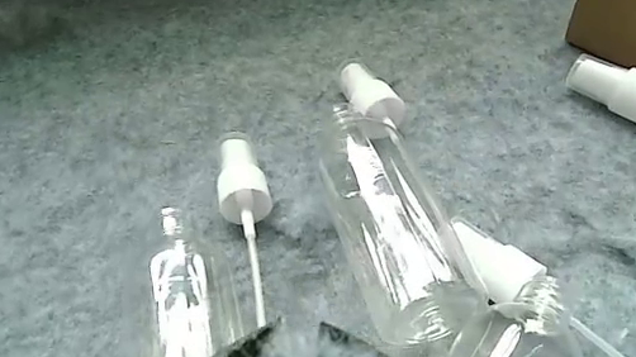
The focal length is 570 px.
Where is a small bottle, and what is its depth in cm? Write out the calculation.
Pixel: (197, 308)
Edge pixels: (154, 297), (235, 294)
Size in pixels = √((235 - 154)² + (297 - 294)²) = 81 px
Actual size ≈ 3.4 cm
Distance from the camera = focal length × actual size / size in pixels = 570 × 3.4 / 81 = 23.9 cm
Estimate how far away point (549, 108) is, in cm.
28.9
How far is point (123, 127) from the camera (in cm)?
29.3
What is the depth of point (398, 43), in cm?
32.3
